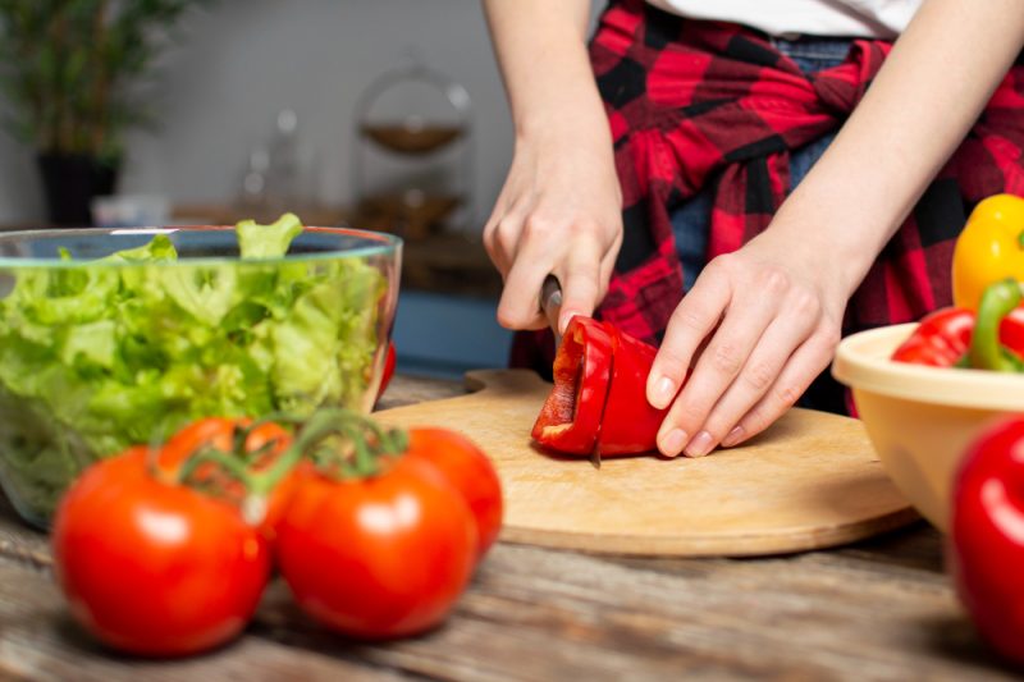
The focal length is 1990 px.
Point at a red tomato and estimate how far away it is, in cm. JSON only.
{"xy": [155, 559], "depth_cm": 73.5}
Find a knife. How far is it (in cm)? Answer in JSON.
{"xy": [553, 312], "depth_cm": 109.6}
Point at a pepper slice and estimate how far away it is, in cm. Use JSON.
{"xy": [599, 394], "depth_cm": 102.1}
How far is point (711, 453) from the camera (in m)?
1.035
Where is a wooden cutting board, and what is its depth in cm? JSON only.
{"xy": [675, 493], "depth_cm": 95.0}
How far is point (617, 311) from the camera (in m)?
1.243
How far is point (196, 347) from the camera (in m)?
0.870
